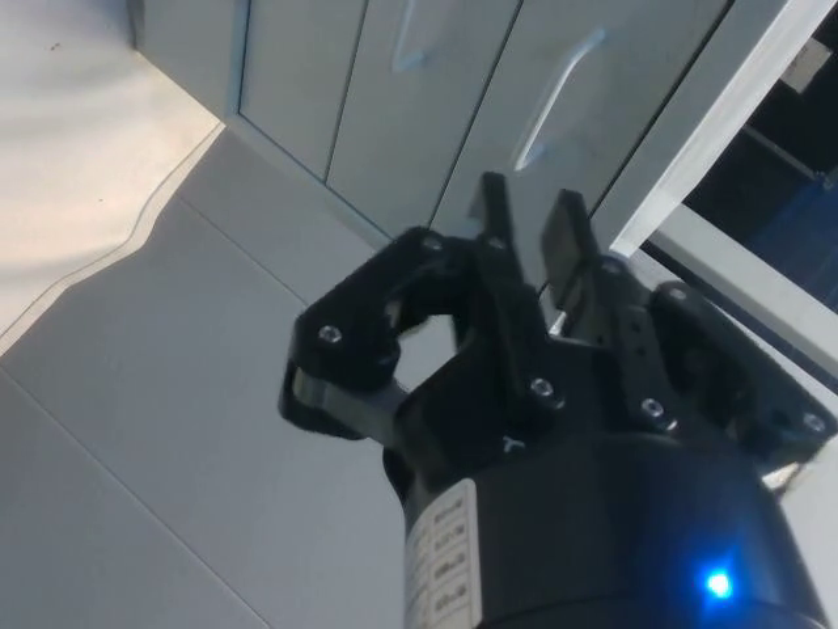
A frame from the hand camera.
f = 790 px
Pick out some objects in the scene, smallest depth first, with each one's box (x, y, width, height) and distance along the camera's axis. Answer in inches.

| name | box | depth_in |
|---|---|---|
| gray cabinet | [433, 0, 292, 282] | 13.8 |
| gray cabinet | [327, 0, 192, 236] | 15.8 |
| gray cabinet | [241, 0, 124, 178] | 17.9 |
| gray cabinet | [131, 0, 116, 118] | 19.4 |
| cream fabric sheet | [0, 0, 219, 355] | 22.6 |
| white metal frame | [651, 204, 187, 173] | 61.0 |

